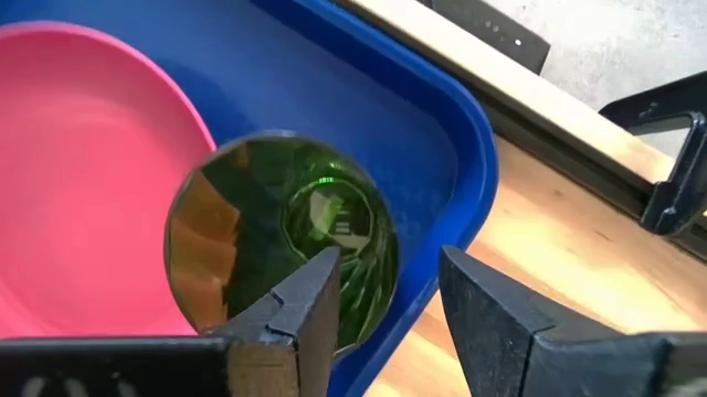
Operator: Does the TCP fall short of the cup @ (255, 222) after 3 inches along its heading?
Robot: No
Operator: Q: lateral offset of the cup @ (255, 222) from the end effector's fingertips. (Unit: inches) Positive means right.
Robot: -2.1
